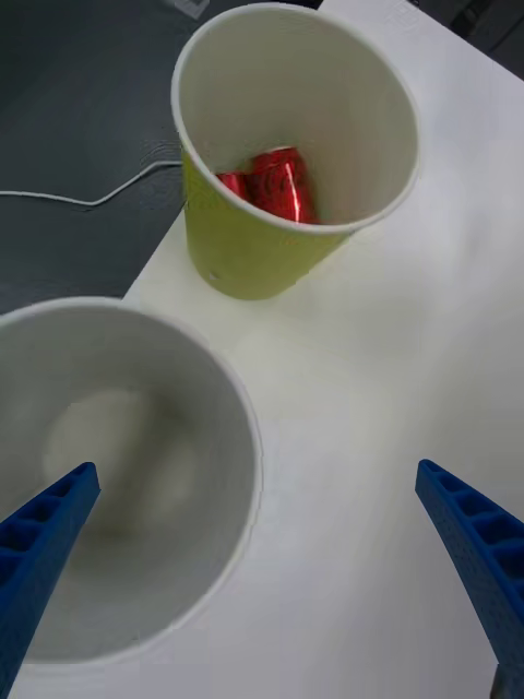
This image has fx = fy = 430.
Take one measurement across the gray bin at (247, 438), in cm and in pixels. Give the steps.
Physical size ≈ 20.2 cm
Edges: (129, 308), (129, 649)
Size in the image = 649 − 308 = 341 px
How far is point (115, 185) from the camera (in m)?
1.355
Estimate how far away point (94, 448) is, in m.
0.464
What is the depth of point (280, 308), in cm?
55.6
